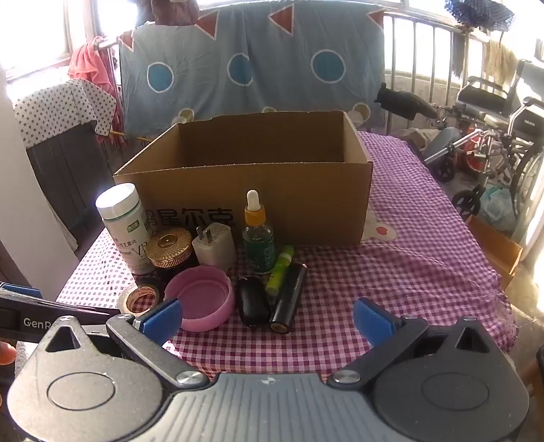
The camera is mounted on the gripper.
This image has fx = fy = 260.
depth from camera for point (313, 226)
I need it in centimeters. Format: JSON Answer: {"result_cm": 30.2}
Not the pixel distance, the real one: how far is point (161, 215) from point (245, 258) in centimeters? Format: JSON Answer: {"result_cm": 12.1}
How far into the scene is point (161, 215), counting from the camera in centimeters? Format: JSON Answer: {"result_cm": 32.0}
